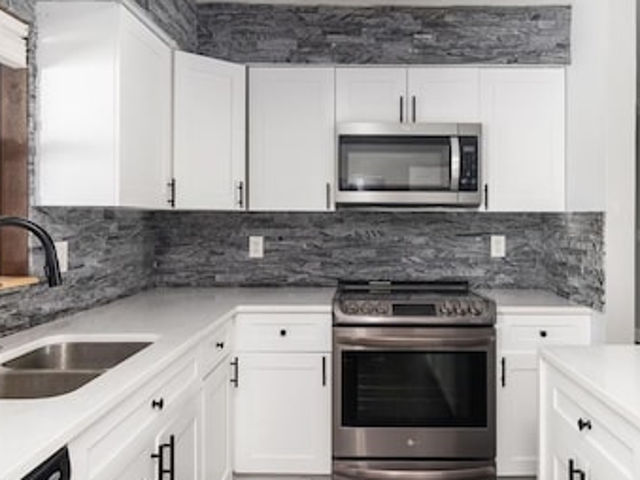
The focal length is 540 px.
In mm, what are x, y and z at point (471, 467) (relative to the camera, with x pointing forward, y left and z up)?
(2509, -722, -1067)

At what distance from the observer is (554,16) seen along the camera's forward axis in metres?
2.69

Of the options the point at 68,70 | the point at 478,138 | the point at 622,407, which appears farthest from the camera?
the point at 478,138

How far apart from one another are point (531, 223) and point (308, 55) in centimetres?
160

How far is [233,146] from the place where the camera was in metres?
2.87

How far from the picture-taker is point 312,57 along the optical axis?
291cm

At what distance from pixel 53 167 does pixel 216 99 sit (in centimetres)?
90

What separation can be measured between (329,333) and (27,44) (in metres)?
1.70

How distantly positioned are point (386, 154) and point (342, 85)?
45 centimetres

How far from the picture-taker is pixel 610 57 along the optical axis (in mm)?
2227

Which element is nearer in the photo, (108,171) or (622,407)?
(622,407)

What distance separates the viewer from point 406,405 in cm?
255

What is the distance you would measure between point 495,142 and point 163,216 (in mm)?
1935

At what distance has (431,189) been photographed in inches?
107

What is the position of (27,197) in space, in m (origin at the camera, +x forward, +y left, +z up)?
(2.16, 1.06, 0.16)

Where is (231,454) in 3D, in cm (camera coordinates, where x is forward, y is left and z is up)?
(265, 39, -99)

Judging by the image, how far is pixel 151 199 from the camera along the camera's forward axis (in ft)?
8.10

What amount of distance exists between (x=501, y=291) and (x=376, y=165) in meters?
1.03

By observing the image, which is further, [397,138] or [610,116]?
[397,138]

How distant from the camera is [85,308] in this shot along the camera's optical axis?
8.27 feet

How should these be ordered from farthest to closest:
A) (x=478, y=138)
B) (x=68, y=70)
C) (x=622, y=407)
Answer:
(x=478, y=138) > (x=68, y=70) > (x=622, y=407)

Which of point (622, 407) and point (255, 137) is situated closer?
point (622, 407)

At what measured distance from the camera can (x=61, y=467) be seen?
1125 millimetres
